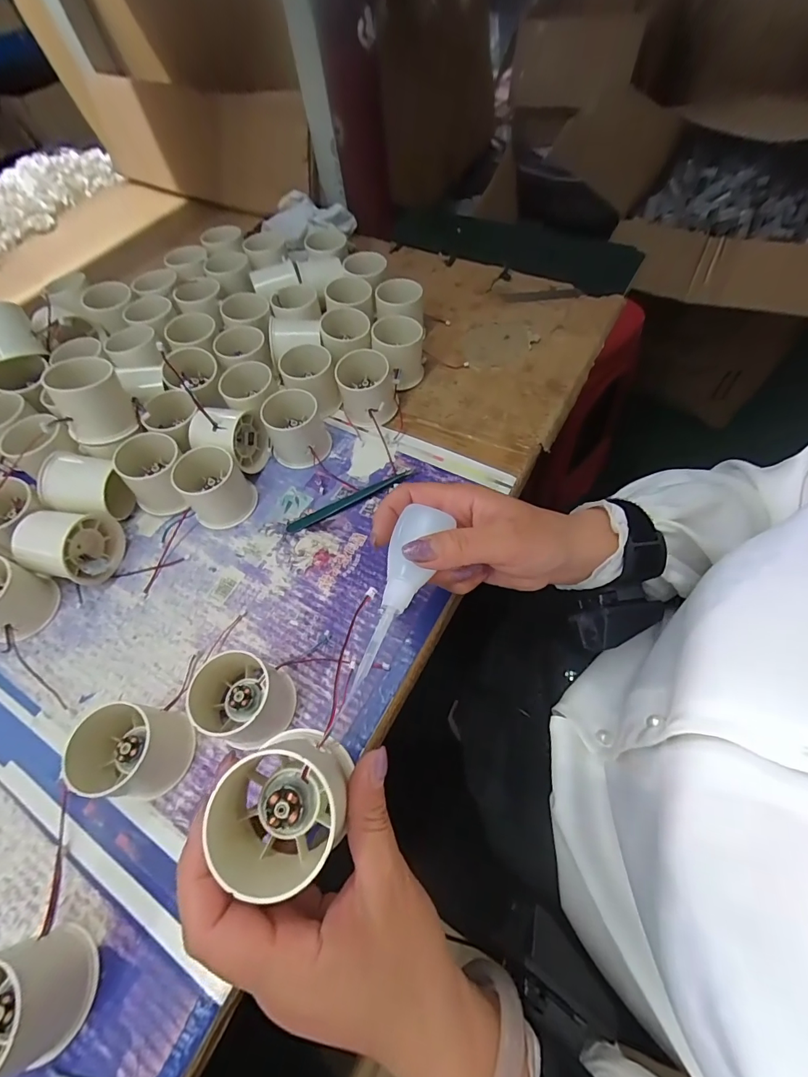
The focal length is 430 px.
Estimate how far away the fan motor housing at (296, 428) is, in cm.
39.9
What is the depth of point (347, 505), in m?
0.38
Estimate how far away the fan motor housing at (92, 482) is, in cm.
37.2
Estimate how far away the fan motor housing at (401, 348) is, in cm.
44.0
